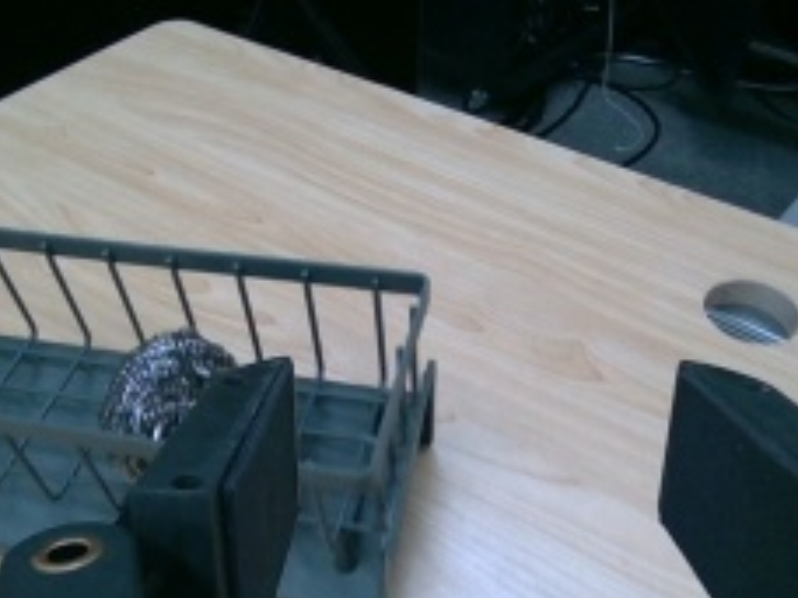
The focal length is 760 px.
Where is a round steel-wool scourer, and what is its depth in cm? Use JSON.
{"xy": [159, 382], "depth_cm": 24.8}
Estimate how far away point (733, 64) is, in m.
1.43
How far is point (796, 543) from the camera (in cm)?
7.5
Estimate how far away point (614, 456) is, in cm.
34.4
